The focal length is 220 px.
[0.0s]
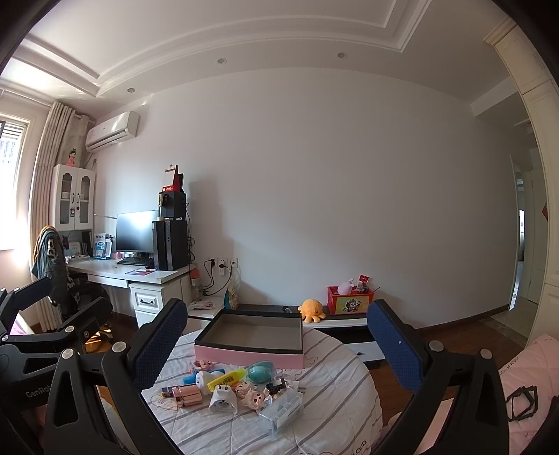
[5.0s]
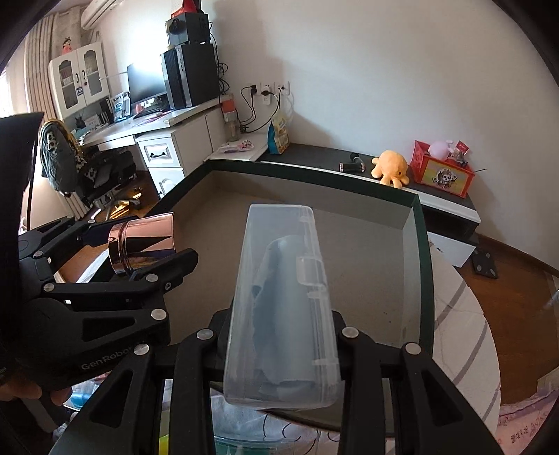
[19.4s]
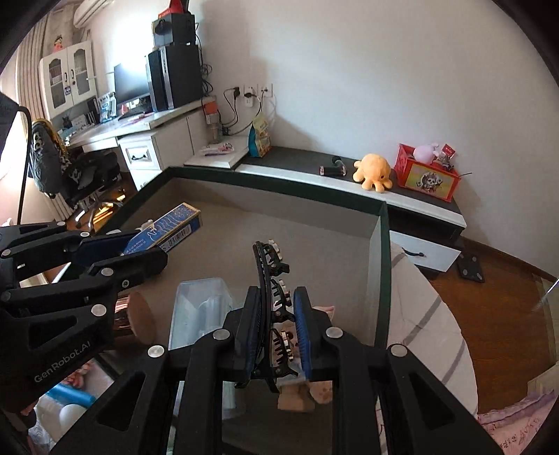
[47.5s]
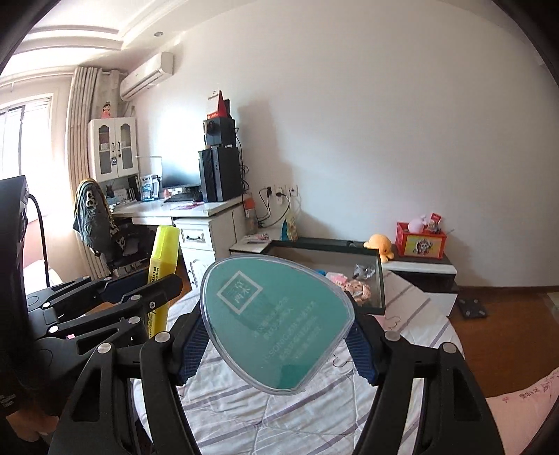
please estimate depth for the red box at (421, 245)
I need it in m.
1.14
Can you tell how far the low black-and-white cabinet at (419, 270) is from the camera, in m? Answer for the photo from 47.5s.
1.03
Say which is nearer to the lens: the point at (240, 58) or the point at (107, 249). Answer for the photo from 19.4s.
point at (107, 249)
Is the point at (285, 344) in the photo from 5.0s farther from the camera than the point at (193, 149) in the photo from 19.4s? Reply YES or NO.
NO.
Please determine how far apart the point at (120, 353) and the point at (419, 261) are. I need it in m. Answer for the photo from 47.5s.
1.42
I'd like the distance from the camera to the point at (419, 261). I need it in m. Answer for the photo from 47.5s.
1.11
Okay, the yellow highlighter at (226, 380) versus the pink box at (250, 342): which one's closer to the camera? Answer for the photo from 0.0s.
yellow highlighter
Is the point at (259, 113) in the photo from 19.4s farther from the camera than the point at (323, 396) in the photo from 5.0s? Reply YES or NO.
YES.
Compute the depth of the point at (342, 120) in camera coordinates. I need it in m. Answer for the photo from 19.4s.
0.98
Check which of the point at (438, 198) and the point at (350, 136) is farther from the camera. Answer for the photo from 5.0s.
point at (350, 136)
